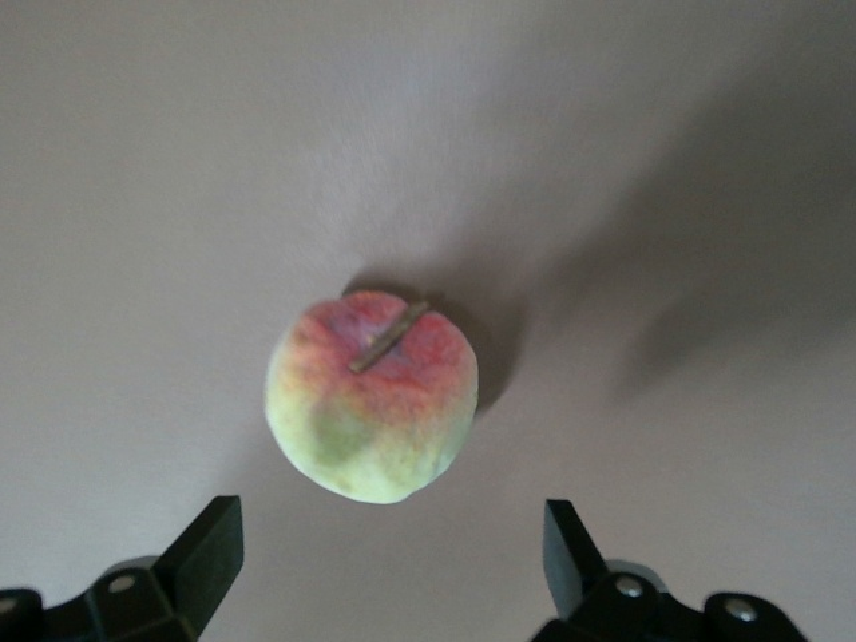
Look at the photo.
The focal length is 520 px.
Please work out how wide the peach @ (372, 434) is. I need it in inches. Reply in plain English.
Looks like 2.9 inches.
